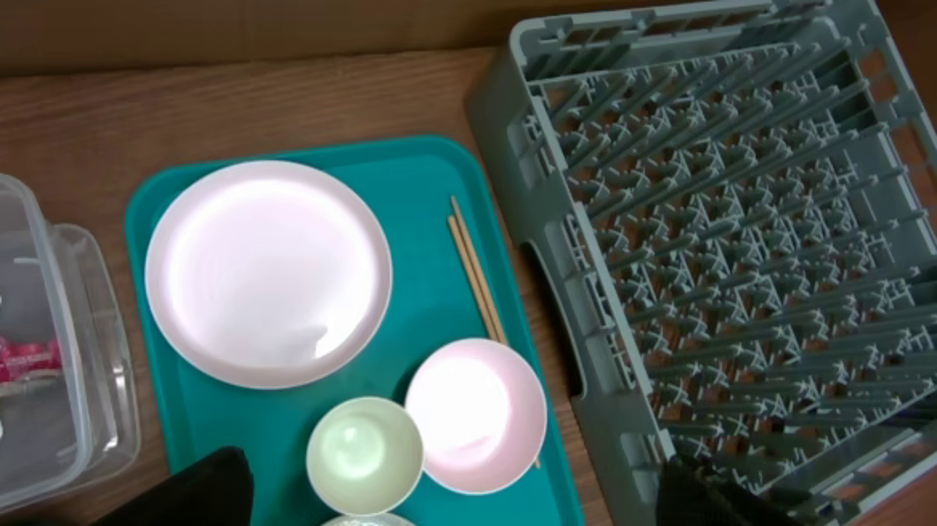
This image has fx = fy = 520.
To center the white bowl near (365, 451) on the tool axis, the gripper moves 62 mm to the left and 180 mm down.
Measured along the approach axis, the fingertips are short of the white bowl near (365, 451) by 197 mm.
